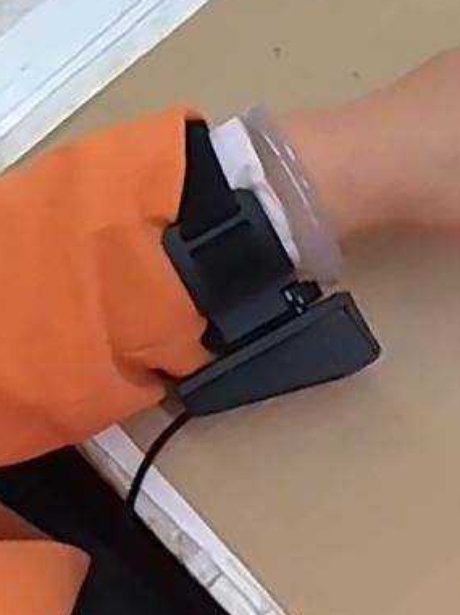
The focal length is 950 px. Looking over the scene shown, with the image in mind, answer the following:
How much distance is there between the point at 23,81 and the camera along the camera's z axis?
410 mm

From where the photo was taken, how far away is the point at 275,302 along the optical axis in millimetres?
342

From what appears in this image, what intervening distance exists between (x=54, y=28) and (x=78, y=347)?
168 millimetres

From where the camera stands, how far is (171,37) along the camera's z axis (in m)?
0.416

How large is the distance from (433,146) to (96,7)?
17.9cm

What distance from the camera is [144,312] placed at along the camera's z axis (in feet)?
1.049

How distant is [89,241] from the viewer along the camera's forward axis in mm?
307

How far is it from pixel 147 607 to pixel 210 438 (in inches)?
4.00

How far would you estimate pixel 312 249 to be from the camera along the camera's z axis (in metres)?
0.330

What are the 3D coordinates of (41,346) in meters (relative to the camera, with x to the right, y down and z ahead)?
(-0.062, 0.012, 0.316)

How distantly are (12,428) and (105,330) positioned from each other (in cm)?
4.8

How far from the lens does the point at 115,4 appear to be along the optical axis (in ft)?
1.351

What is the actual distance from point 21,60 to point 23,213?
0.126m

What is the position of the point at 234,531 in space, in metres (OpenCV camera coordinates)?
(0.002, 0.088, 0.387)

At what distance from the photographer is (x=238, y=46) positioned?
0.414 meters

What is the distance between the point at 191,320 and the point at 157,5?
0.542 feet

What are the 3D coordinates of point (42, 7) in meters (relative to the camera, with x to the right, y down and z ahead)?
(-0.084, -0.134, 0.416)

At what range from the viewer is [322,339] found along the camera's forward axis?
1.114 feet
